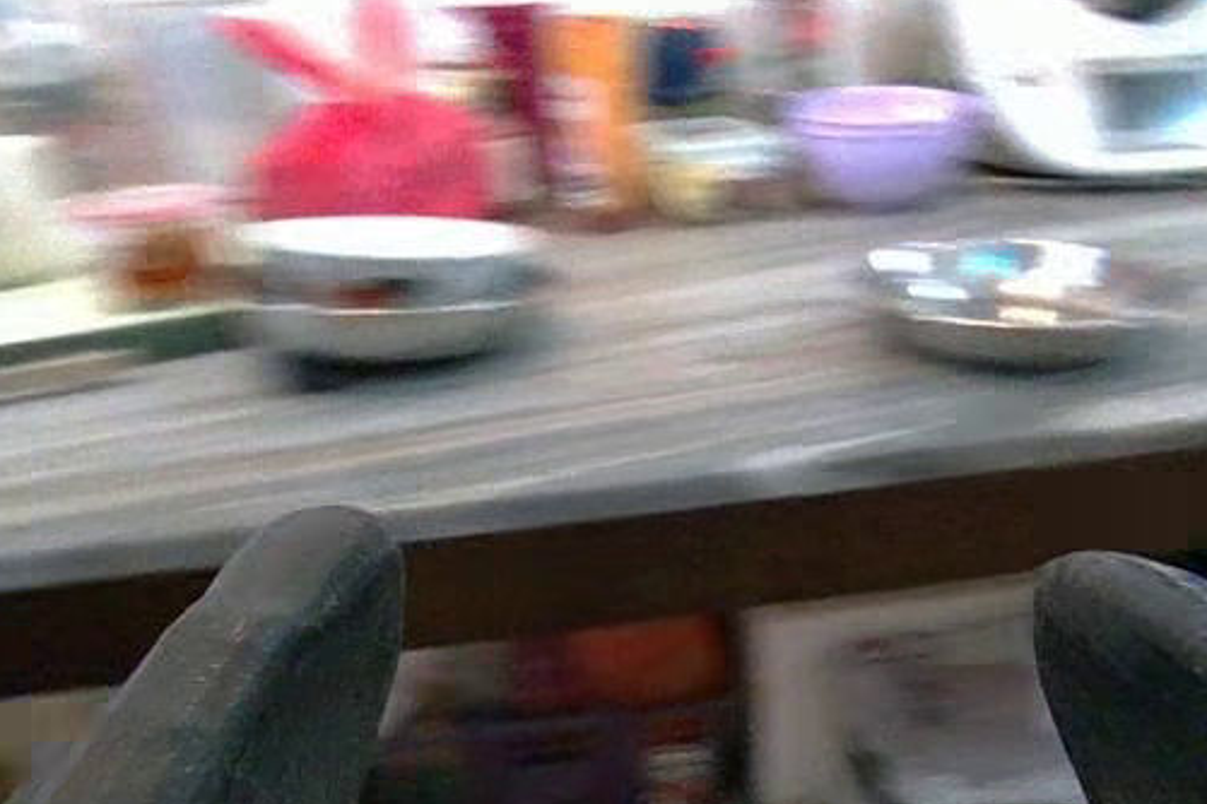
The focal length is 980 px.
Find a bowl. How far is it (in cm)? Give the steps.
Position in the image: (897, 160)
Edges: (798, 148), (974, 148)
Apparent span = 974 - 798 = 176 px
Real span ≈ 13.4 cm
Depth = focal length * real span / apparent span = 980 * 13.4 / 176 = 74.6 cm
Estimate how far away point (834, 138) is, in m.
0.74
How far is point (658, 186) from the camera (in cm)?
77.2
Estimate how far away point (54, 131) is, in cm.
78.9
